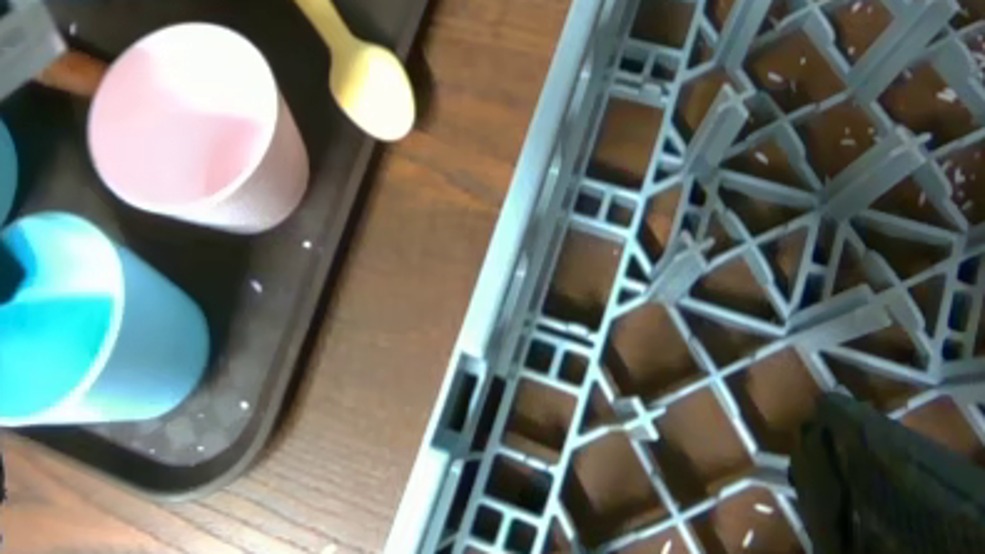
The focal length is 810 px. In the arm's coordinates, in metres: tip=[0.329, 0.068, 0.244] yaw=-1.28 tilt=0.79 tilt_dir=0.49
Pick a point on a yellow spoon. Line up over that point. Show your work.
Yellow spoon: pixel (370, 81)
Spot straight below the gripper: (506, 465)
Gap right in the picture ~ -0.053 m
Gap up in the picture ~ 0.163 m
Picture right, in the arm's axes = (cos(yaw), sin(yaw)) = (cos(-1.28), sin(-1.28)) = (0.287, -0.958)
Picture up, in the arm's axes = (-sin(yaw), cos(yaw)) = (0.958, 0.287)
Move = gap right * picture right + gap up * picture up = -0.053 * (0.287, -0.958) + 0.163 * (0.958, 0.287) = (0.141, 0.098) m
New position = tip + move = (0.329, 0.068) + (0.141, 0.098) = (0.470, 0.166) m
Distance to move = sqrt(0.141**2 + 0.098**2) = 0.172 m
Already lined up (within 0.02 m)? 0.172 >= 0.02, so no
